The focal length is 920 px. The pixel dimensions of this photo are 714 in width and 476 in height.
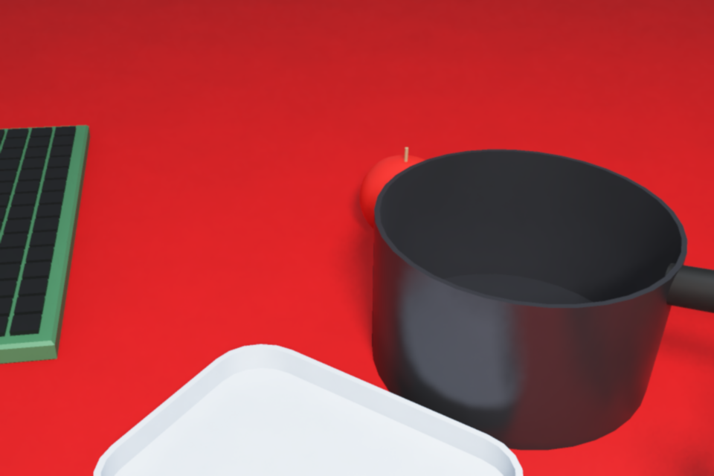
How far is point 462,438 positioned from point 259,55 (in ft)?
1.957

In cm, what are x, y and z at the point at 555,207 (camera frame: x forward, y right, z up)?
(59.0, 12.7, 1.9)

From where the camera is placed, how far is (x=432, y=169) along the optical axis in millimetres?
568

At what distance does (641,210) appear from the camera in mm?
545

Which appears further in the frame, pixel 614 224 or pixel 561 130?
pixel 561 130

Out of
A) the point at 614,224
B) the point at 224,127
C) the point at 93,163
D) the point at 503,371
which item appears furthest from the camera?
the point at 224,127

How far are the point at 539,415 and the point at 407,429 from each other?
71 mm

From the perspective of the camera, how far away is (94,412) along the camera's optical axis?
0.503 meters

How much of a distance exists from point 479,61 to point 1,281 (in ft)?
1.887

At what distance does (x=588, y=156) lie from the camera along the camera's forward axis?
31.14 inches

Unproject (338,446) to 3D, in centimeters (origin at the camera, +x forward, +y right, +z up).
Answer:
(48.2, -1.0, -10.9)

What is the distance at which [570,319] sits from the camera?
44.1cm

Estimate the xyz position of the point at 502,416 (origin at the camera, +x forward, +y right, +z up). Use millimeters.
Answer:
(477, 75, -92)

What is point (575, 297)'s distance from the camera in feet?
1.981

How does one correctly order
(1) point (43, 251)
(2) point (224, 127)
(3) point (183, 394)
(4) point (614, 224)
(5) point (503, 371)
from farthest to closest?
(2) point (224, 127) > (1) point (43, 251) > (4) point (614, 224) > (3) point (183, 394) > (5) point (503, 371)

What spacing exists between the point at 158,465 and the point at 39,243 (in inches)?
8.48

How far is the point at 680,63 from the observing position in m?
0.990

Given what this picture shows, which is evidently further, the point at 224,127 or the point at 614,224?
the point at 224,127

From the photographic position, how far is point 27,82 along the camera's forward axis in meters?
0.891

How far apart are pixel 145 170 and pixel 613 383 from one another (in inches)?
16.71

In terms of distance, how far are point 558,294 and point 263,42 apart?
52.8 cm

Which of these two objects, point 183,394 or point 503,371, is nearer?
point 503,371

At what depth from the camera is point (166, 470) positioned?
46.4 centimetres
